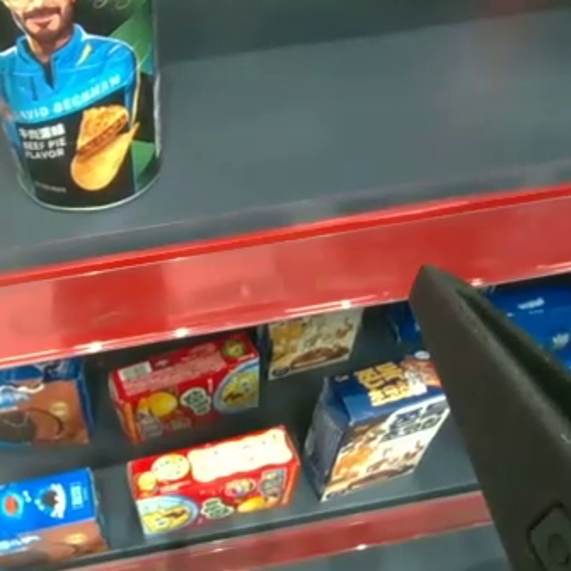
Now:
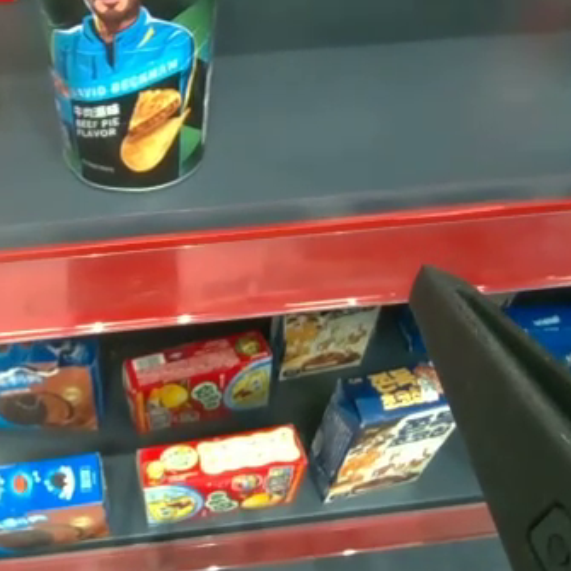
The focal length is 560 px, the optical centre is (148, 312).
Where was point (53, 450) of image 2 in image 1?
[44, 468]
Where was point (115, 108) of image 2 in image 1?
[60, 128]
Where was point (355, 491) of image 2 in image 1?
[351, 488]
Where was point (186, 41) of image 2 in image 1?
[127, 56]
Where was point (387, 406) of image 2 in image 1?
[375, 402]
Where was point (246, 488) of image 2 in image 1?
[240, 493]
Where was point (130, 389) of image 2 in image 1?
[118, 400]
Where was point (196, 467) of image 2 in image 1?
[188, 476]
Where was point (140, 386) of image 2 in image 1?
[128, 396]
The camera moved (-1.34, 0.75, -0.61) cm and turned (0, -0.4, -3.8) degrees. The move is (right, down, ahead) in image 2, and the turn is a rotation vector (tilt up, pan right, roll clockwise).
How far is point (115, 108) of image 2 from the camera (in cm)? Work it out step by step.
Same point in image 1: (60, 128)
Lens distortion: small
With the camera's turn undone = (60, 128) rotated by (0, 0.4, 3.8) degrees = (76, 123)
Disparity in x = 76 - 115 = -39 px
Pixels from centre = 76 - 148 = -72 px
Depth = (focal length * move right - pixels from centre * move ahead) / disparity = (560 * (-1.34) - (-72) * (-0.61)) / (-39) = (-750.4 - 43.92) / (-39) = -794.32 / (-39) = 20.4 cm
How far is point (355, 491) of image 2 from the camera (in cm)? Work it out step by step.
Same point in image 1: (351, 488)
Lens distortion: small
With the camera's turn undone = (351, 488) rotated by (0, 0.4, 3.8) degrees = (343, 502)
Disparity in x = 343 - 355 = -12 px
Pixels from centre = 343 - 148 = 195 px
Depth = (focal length * move right - pixels from centre * move ahead) / disparity = (560 * (-1.34) - 195 * (-0.61)) / (-12) = (-750.4 - (-118.95)) / (-12) = -631.45 / (-12) = 52.6 cm
